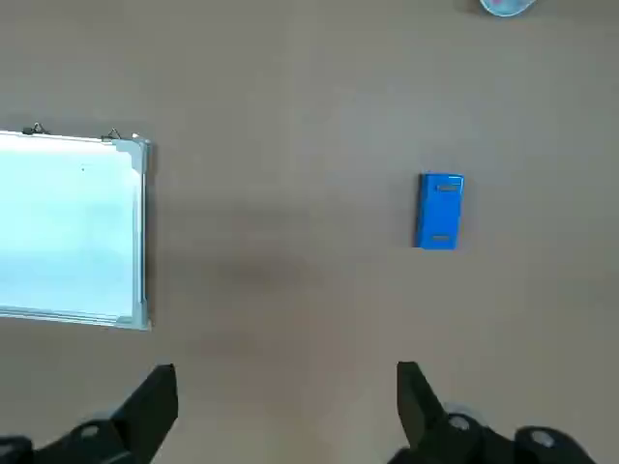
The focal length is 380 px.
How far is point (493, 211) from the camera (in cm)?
56.0
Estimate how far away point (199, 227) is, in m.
0.580
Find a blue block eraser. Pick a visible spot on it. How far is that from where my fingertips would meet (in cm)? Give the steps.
Where the fingertips would meet: pixel (290, 364), depth ≈ 15.6 cm
Blue block eraser: pixel (439, 188), depth ≈ 52.5 cm
Forward = object depth − fingertip depth = 52.5 − 15.6 = 36.9 cm
Right of the fingertips ≈ 18.9 cm
Down from the fingertips ≈ -11.7 cm
Total distance = √(forward² + right² + down²) = √(36.9² + 18.9² + (-11.7)²) = 43.1 cm
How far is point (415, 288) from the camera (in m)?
0.584
